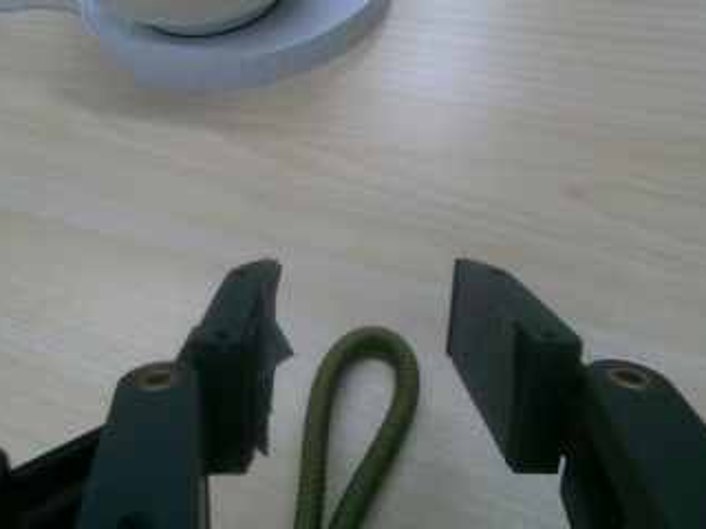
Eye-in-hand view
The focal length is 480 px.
deeper object, the spot at pixel (356, 221) vs the spot at pixel (221, 40): The spot at pixel (221, 40)
the spot at pixel (135, 309) depth value: 162 millimetres
depth reading for the spot at pixel (629, 296): 159 millimetres
